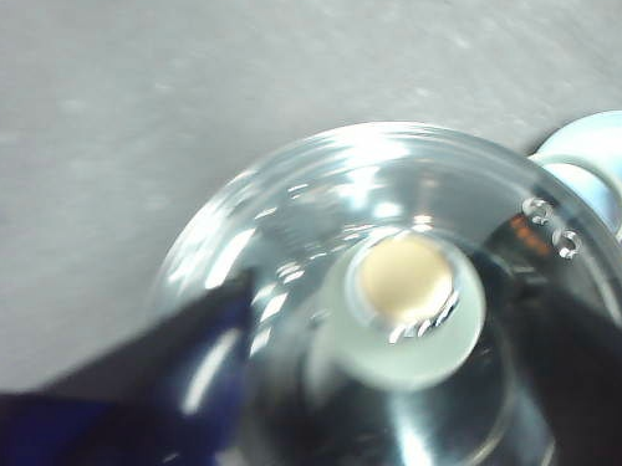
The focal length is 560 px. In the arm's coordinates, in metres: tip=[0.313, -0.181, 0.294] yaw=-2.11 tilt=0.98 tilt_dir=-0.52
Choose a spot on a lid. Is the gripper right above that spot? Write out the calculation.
Lid: at (394, 373)
Spot straight below the gripper: (397, 435)
Error right in the picture ≈ 0.000 m
Error up in the picture ≈ 0.012 m
Picture right, in the arm's axes = (cos(yaw), sin(yaw)) = (cos(-2.11), sin(-2.11)) = (-0.513, -0.858)
Picture up, in the arm's axes = (-sin(yaw), cos(yaw)) = (0.858, -0.513)
Move = error right × picture right + error up × picture up = 0.000 × (-0.513, -0.858) + 0.012 × (0.858, -0.513) = (0.010, -0.006) m
Target = tip + move = (0.313, -0.181) + (0.010, -0.006) = (0.323, -0.187) m
Distance to move = √(0.010² + (-0.006)²) = 0.012 m
Lined up (within 0.02 m)? 0.012 < 0.02, so yes
